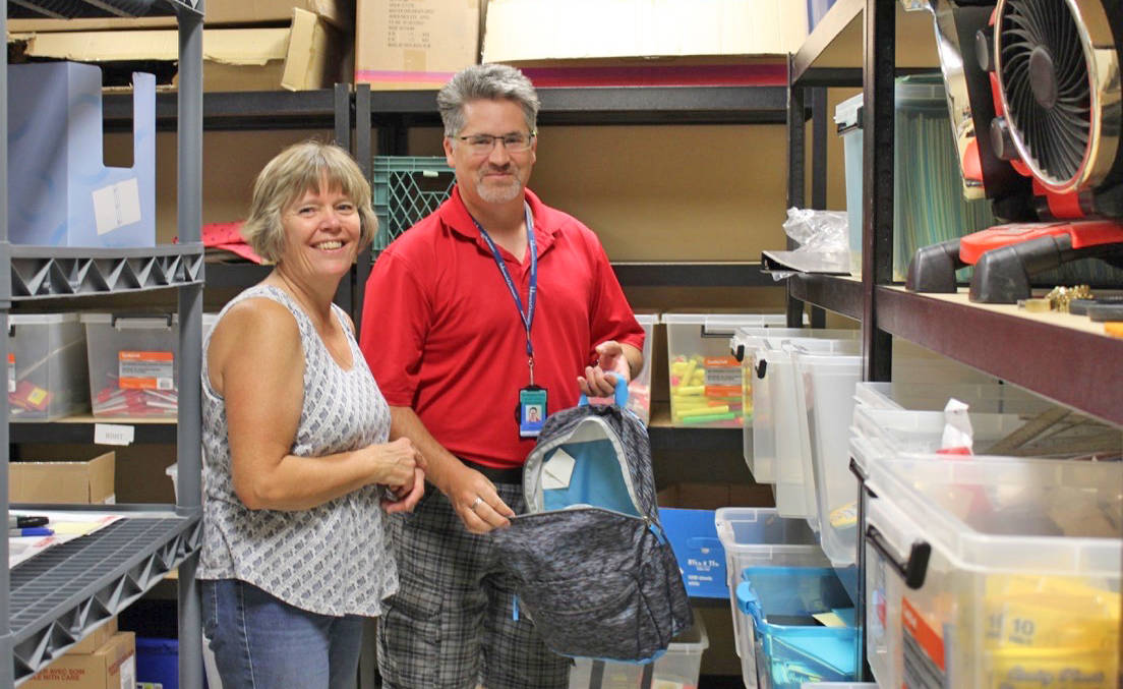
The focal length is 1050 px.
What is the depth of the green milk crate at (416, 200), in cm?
309.3
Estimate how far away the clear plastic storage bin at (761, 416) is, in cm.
232.4
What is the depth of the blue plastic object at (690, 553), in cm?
312.3
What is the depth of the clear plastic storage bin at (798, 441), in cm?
196.3
